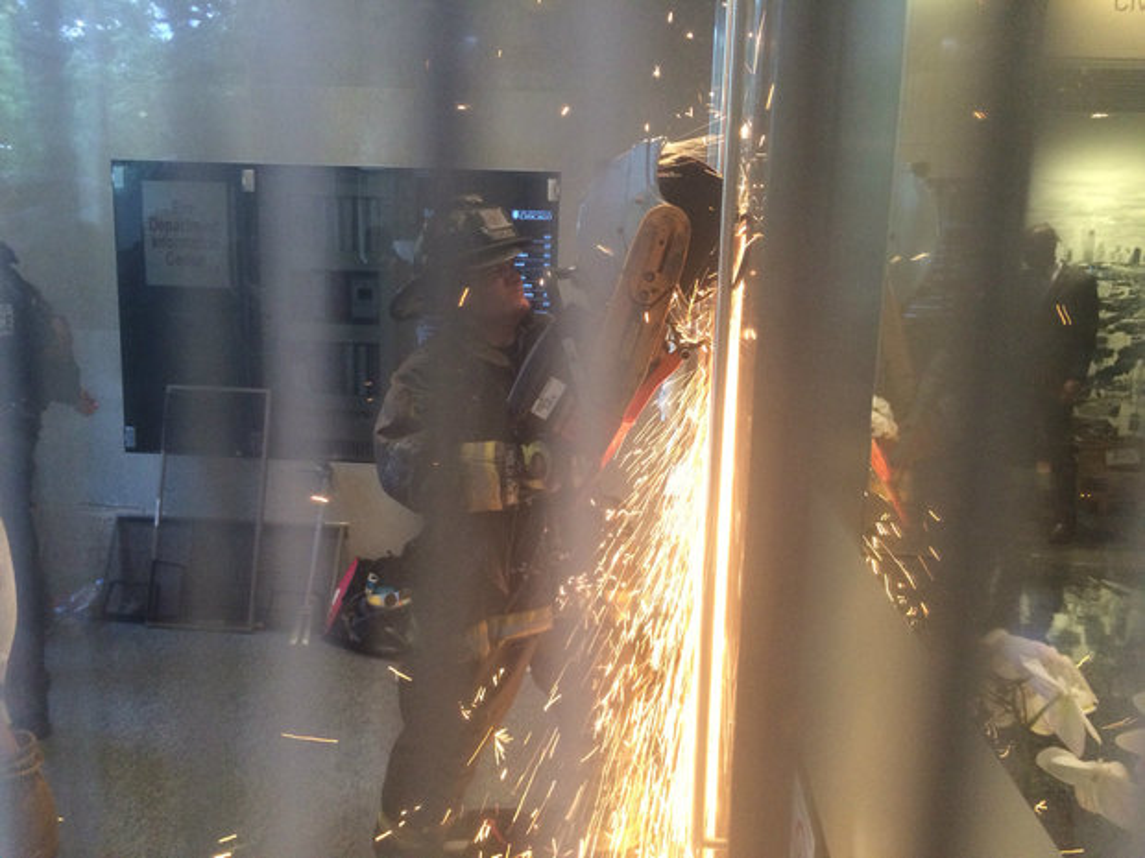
The range from the camera to the firefighter's helmet is 3.89m.
In real life, the firefighter's helmet is about 0.39m long.
